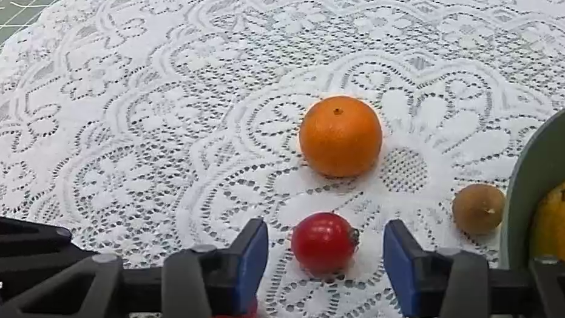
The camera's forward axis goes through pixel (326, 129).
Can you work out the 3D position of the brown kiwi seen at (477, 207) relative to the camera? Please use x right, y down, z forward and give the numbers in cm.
(7.5, 4.2, 21.6)
